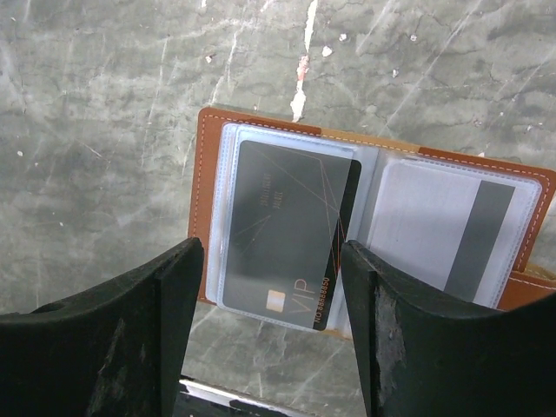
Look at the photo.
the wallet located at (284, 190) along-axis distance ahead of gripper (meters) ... 0.021
